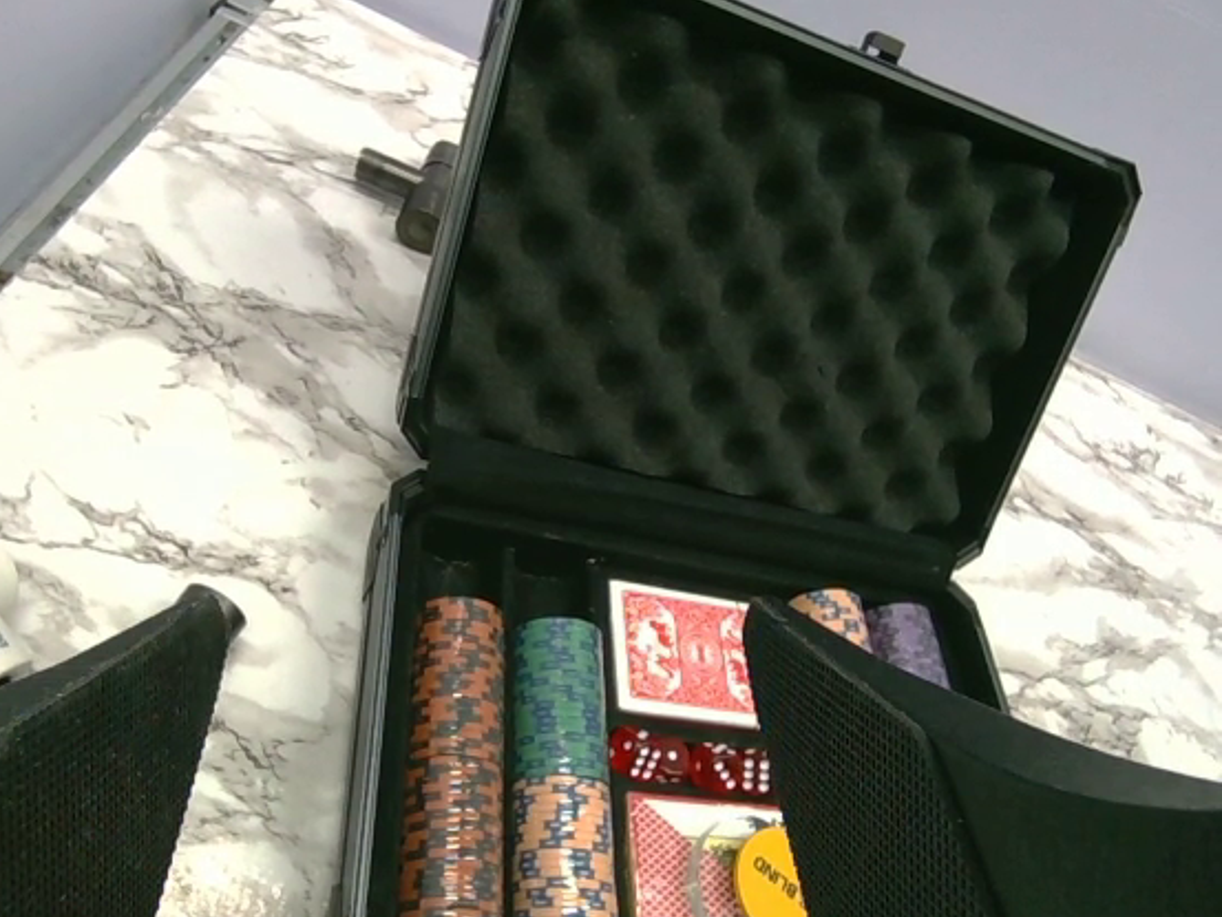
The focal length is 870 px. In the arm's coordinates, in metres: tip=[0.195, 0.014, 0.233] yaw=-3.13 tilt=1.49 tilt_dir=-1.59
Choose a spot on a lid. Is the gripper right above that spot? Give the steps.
Lid: pixel (752, 264)
Going straight down, the gripper lands at: (297, 881)
Offset right in the picture: about 0.155 m
Offset up in the picture: about 0.254 m
Picture right, in the arm's axes = (cos(yaw), sin(yaw)) = (cos(-3.13), sin(-3.13)) = (-1.000, -0.012)
Picture up, in the arm's axes = (-sin(yaw), cos(yaw)) = (0.012, -1.000)
Move = offset right * picture right + offset up * picture up = 0.155 * (-1.000, -0.012) + 0.254 * (0.012, -1.000) = (-0.152, -0.256) m
New position = tip + move = (0.195, 0.014) + (-0.152, -0.256) = (0.043, -0.242) m
Distance to move = sqrt((-0.152)^2 + (-0.256)^2) = 0.298 m
Lined up (within 0.02 m)? 0.298 >= 0.02, so no
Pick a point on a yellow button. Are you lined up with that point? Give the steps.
Yellow button: pixel (767, 882)
Going straight down, the gripper lands at: (297, 881)
Offset right in the picture: about 0.180 m
Offset up in the picture: about 0.003 m
Picture right, in the arm's axes = (cos(yaw), sin(yaw)) = (cos(-3.13), sin(-3.13)) = (-1.000, -0.012)
Picture up, in the arm's axes = (-sin(yaw), cos(yaw)) = (0.012, -1.000)
Move = offset right * picture right + offset up * picture up = 0.180 * (-1.000, -0.012) + 0.003 * (0.012, -1.000) = (-0.180, -0.005) m
New position = tip + move = (0.195, 0.014) + (-0.180, -0.005) = (0.015, 0.009) m
Distance to move = sqrt((-0.180)^2 + (-0.005)^2) = 0.180 m
Lined up (within 0.02 m)? 0.180 >= 0.02, so no
